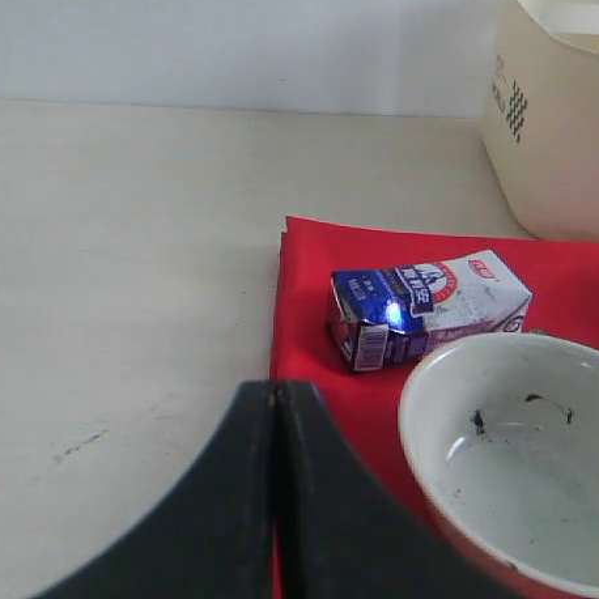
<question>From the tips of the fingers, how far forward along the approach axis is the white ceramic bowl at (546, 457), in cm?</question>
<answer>around 15.6 cm</answer>
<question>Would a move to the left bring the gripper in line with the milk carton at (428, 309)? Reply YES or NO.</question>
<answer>NO</answer>
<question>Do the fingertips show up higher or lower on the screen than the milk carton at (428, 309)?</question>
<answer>lower</answer>
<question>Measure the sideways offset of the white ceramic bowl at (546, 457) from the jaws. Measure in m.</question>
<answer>right: 0.128 m</answer>
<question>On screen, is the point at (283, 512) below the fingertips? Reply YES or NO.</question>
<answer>YES</answer>
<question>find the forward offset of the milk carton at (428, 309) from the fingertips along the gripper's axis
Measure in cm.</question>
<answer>around 21.2 cm</answer>
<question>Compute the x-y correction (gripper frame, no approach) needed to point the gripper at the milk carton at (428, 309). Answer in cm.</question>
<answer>right: 8.1 cm / down: 7.6 cm</answer>
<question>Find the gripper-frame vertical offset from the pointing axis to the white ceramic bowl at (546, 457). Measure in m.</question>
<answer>down: 0.126 m</answer>
